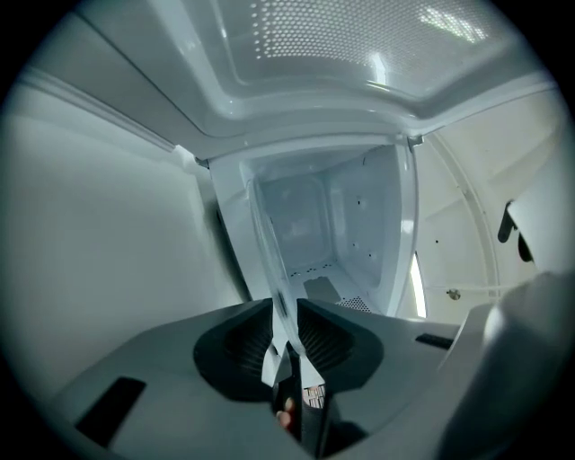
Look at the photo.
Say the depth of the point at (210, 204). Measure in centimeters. 13.5 centimeters
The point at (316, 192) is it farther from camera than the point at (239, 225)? yes
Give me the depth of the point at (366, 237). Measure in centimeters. 25.2 centimeters
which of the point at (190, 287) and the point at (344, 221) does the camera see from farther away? the point at (344, 221)
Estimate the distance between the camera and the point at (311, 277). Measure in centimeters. 35.9 centimeters
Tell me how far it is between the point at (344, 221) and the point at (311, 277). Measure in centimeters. 17.4 centimeters
